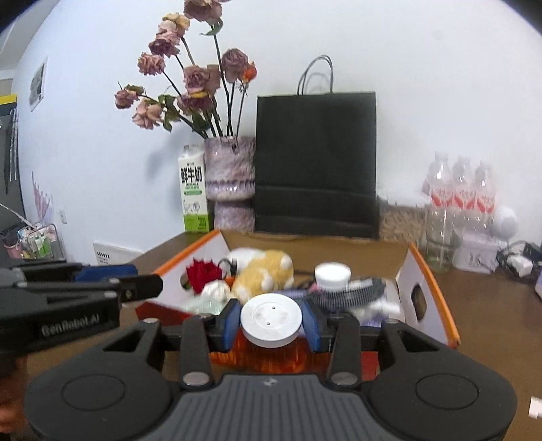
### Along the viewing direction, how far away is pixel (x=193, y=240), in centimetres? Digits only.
61.2

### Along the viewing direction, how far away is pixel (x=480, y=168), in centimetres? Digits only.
41.6

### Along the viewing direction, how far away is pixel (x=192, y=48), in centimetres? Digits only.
57.1

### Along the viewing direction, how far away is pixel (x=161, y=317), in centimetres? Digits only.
23.2

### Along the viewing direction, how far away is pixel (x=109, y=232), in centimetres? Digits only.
99.8

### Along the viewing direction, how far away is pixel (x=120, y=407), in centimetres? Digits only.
3.9

